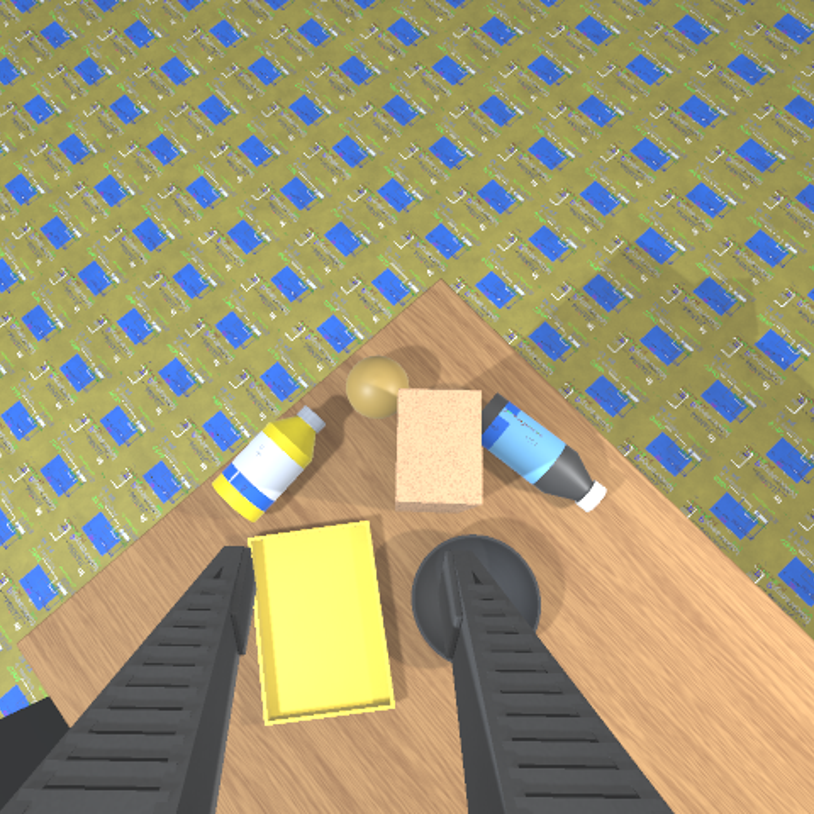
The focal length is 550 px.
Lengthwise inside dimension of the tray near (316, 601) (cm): 17.1
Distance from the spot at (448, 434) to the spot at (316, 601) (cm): 25.4
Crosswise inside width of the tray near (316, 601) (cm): 12.0
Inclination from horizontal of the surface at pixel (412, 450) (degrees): 0
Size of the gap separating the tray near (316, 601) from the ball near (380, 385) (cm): 10.5
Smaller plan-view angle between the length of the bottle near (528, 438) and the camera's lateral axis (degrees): 39
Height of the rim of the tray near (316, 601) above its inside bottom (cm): 1.4
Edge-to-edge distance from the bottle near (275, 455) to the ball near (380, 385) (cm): 3.4
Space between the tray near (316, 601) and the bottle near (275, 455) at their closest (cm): 1.6
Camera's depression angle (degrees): 77
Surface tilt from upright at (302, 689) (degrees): 90
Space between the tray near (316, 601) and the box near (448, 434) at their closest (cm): 3.0
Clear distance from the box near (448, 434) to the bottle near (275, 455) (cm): 7.5
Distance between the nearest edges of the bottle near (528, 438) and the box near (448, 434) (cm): 0.6
